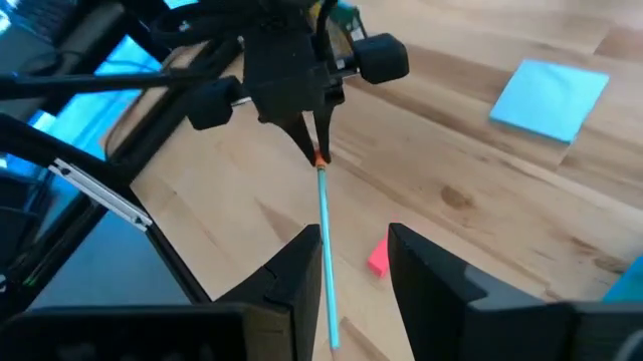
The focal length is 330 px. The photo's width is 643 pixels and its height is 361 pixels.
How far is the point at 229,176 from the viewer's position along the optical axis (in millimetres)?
453

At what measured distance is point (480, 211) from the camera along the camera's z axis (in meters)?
0.300

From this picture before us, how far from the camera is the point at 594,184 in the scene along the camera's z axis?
272 mm

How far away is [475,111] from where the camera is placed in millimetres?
342

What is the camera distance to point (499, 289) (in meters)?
0.063

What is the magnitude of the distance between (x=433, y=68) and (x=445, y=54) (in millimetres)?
23

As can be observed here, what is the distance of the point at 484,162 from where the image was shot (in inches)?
12.45

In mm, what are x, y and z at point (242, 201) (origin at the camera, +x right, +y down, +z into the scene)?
(-110, 24, 424)

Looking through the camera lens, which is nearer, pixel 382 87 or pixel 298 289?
pixel 298 289

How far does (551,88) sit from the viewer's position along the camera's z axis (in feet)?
1.032

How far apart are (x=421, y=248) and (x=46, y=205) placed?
3134 mm

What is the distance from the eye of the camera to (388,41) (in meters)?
0.272

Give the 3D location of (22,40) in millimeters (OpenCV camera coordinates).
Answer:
(-751, -350, 799)

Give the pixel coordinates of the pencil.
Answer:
(329, 255)

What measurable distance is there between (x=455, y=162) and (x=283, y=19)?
210 millimetres

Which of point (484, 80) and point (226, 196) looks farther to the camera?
point (226, 196)

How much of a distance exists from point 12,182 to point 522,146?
3092 mm

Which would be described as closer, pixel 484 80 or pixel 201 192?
pixel 484 80
